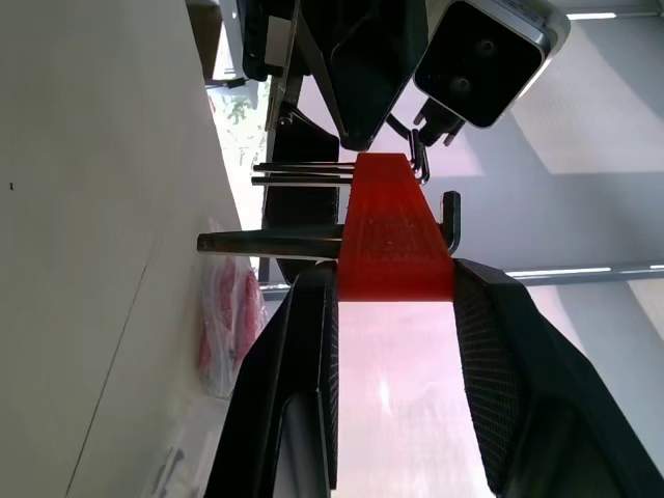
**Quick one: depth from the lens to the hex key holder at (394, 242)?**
4.1 in.

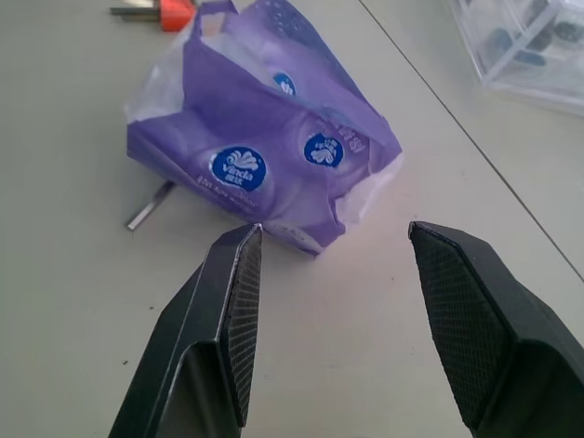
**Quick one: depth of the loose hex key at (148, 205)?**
7.8 in.

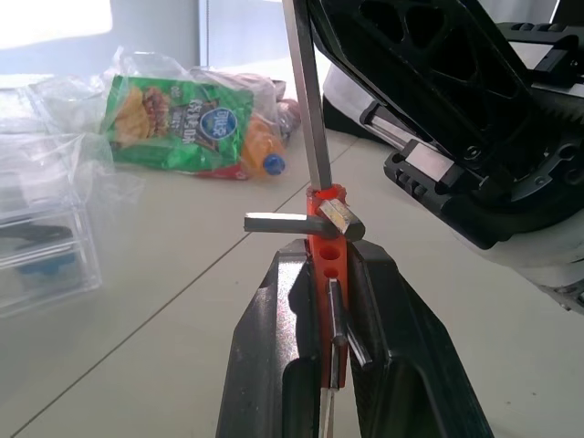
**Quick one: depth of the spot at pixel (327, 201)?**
3.2 in.

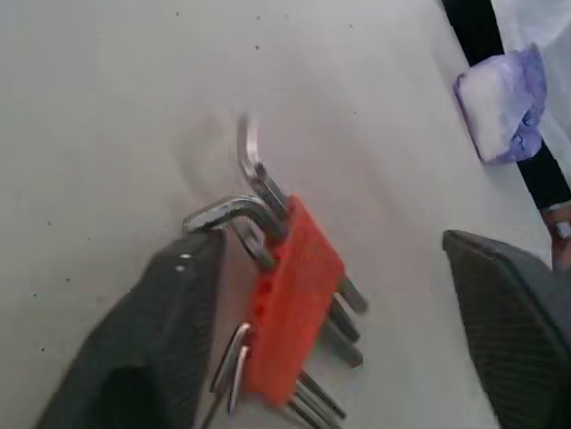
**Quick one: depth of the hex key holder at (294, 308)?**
4.3 in.

